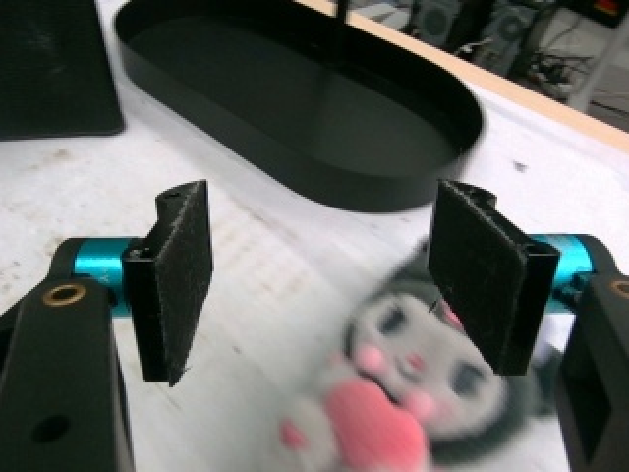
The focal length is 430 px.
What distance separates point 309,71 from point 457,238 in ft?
0.928

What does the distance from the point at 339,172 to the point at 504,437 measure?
143 mm

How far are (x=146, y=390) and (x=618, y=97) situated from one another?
2.116 meters

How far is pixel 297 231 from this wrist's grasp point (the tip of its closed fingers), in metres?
0.124

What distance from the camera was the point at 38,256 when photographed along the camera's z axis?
20.3 centimetres

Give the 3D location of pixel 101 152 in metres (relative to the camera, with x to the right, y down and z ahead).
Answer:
(-0.133, -0.052, 0.258)

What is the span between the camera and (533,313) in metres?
0.081

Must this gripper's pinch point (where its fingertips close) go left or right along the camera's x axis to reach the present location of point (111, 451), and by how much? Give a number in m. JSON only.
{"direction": "left", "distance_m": 0.023}

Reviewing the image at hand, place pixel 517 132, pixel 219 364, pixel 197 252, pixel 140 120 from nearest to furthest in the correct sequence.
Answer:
pixel 197 252, pixel 219 364, pixel 140 120, pixel 517 132

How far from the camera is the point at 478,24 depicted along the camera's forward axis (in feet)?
4.842

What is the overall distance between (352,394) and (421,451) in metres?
0.025

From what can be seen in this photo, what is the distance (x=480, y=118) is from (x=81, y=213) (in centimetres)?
24.9

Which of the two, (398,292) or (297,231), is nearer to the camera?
(398,292)

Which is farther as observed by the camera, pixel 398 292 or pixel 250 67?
pixel 250 67

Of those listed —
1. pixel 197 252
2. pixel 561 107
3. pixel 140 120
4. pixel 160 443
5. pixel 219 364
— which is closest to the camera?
pixel 197 252

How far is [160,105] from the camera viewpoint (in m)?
0.298

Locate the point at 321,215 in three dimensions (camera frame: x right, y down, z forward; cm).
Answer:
(0.3, -1.2, 24.7)

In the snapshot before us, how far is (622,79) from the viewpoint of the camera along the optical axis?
1.857 metres

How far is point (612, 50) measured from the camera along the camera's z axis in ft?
4.781

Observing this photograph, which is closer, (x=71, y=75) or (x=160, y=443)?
(x=160, y=443)

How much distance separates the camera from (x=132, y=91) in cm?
30.5

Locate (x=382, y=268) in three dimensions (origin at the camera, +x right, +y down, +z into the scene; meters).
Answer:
(0.035, 0.017, 0.227)

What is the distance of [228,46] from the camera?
36.2 cm

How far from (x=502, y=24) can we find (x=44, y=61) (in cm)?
158.0

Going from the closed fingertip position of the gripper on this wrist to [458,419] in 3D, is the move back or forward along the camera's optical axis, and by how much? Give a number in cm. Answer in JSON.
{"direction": "forward", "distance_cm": 2.3}

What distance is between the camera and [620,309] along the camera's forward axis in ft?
0.224

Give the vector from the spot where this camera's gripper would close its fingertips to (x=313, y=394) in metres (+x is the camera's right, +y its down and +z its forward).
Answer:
(-0.002, 0.045, 0.025)
